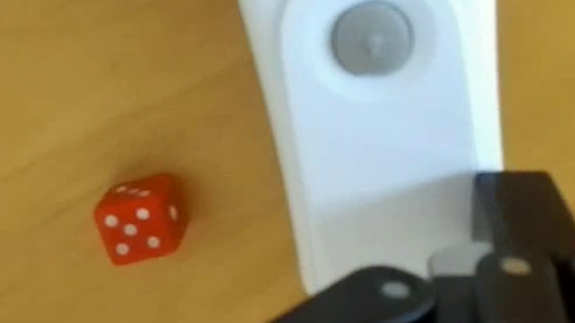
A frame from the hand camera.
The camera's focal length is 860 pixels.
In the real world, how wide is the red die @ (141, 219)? 2 cm
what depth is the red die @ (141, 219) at 20 cm
